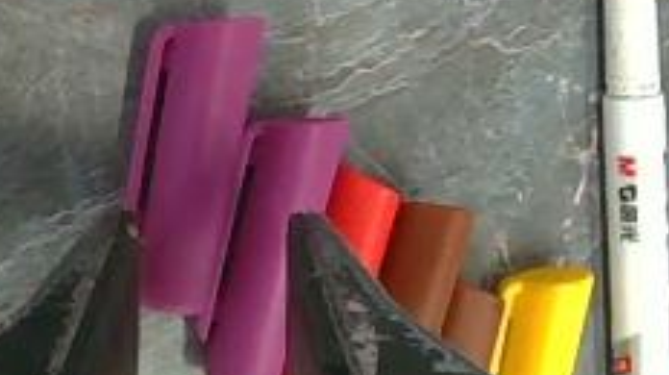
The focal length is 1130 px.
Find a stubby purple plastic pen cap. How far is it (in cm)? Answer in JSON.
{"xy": [200, 64], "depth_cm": 15.0}
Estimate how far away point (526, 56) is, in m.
0.18
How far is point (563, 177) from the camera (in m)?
0.19
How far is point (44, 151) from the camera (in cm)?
15.2
